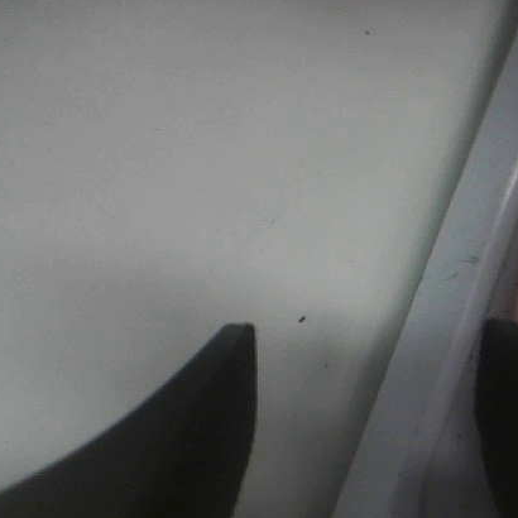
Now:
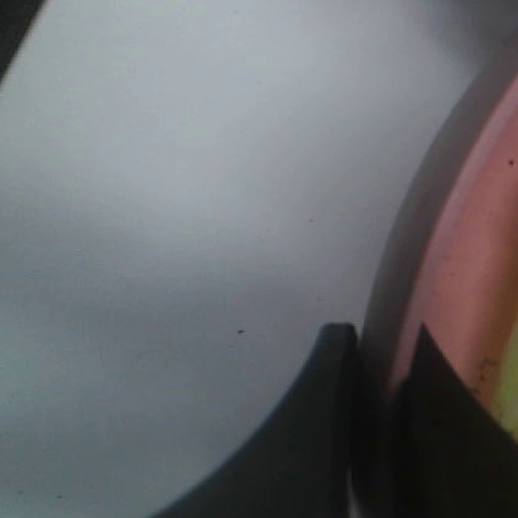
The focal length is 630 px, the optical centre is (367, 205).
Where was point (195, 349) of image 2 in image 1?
out of view
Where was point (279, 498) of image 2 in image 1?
on the gripper
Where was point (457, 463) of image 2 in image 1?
on the gripper
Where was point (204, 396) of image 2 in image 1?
out of view
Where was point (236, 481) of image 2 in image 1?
on the gripper
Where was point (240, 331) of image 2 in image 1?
out of view
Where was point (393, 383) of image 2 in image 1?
on the gripper
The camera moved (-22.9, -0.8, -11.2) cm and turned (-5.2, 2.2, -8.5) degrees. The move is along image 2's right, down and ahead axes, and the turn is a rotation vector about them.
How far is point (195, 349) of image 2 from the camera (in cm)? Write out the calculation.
In image 1: out of view, so can't triangulate
Depth ≈ 22.4 cm
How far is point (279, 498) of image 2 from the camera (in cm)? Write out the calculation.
In image 1: it moves with the camera, so can't triangulate
Depth ≈ 6.5 cm
